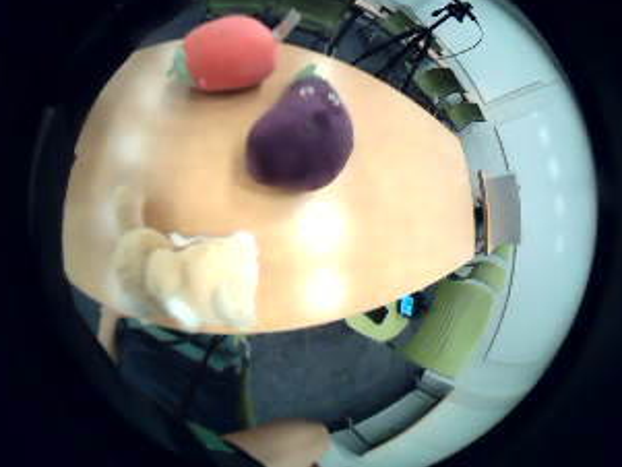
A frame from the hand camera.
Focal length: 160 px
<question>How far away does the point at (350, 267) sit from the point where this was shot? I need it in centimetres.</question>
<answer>19.5 cm.</answer>
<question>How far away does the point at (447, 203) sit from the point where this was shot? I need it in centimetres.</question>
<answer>30.4 cm.</answer>
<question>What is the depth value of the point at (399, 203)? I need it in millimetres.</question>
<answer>230 mm.</answer>
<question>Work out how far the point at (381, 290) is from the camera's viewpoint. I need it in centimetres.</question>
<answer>21.8 cm.</answer>
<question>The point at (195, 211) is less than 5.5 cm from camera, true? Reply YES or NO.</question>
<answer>NO.</answer>
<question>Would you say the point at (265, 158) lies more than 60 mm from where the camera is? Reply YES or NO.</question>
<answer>YES.</answer>
